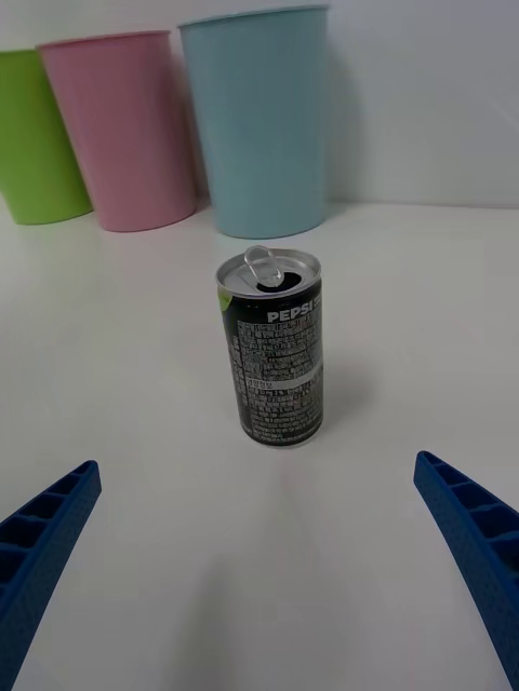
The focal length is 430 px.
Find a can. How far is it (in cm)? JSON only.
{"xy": [273, 320], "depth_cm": 19.5}
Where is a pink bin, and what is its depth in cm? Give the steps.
Location: (123, 113)
Edge pixels: (71, 141), (183, 120)
Span in pixels = √((183 − 71)² + (141 − 120)²) = 114 px
True span ≈ 14.7 cm
Distance from the camera = focal length × true span / span in pixels = 430 × 14.7 / 114 = 55.4 cm
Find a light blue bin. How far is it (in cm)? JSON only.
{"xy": [258, 99], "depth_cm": 42.9}
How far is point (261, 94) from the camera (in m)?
0.43
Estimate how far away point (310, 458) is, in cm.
24.0
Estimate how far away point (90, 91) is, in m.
0.49
